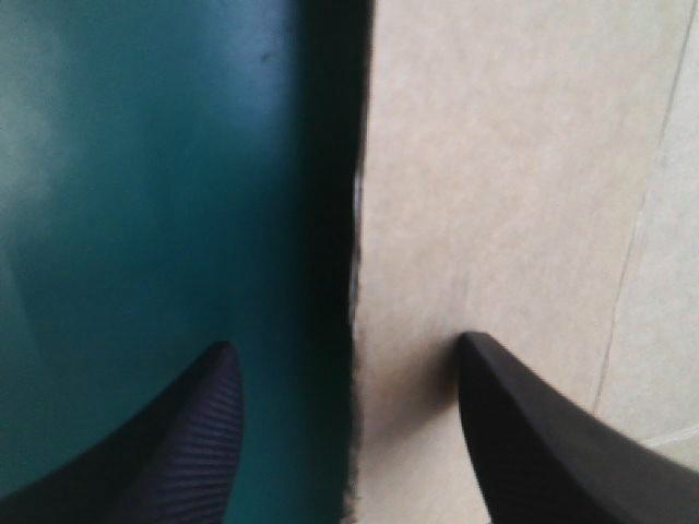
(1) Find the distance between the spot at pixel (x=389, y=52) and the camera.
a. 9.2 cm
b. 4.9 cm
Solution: a.
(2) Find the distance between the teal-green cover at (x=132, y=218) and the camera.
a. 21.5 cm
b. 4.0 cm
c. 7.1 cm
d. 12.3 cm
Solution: d.
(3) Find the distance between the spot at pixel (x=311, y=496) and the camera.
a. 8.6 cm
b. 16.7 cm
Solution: b.
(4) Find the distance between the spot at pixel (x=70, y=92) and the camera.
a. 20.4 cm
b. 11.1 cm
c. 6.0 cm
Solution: b.
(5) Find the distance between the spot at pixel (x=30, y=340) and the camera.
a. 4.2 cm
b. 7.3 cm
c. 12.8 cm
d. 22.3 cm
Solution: c.
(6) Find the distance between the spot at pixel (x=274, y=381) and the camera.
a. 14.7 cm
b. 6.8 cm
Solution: a.
